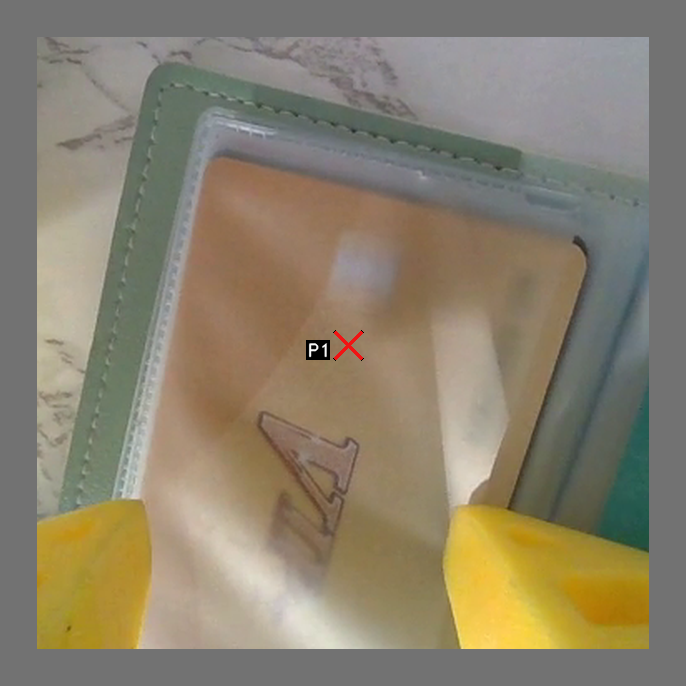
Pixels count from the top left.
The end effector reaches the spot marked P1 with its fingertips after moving 7 mm right, 24 mm up and 12 mm forward.
